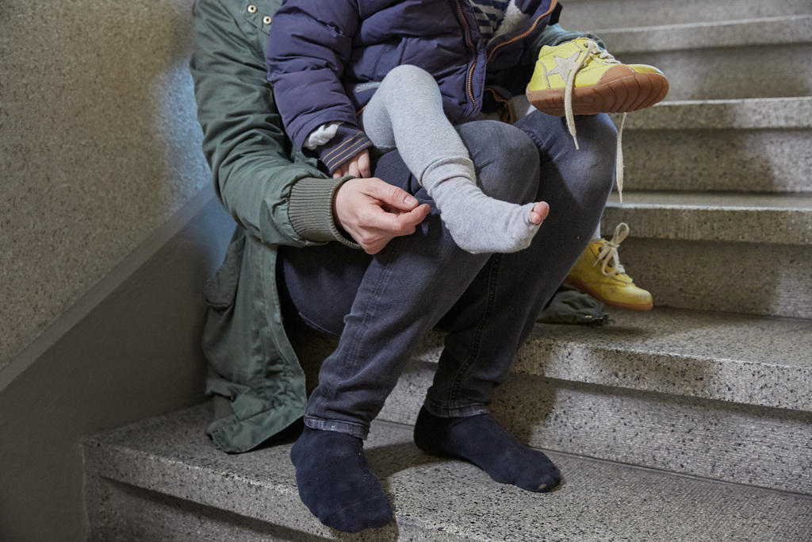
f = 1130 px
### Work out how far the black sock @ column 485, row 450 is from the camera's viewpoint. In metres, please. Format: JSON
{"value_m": 1.7}

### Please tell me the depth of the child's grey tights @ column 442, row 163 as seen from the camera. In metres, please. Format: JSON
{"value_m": 1.5}

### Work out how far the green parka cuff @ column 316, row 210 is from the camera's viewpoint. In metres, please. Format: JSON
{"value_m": 1.6}

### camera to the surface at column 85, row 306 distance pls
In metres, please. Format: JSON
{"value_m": 1.8}

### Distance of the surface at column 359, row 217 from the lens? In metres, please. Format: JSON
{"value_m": 1.5}

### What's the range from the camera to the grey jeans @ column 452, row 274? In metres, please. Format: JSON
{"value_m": 1.5}

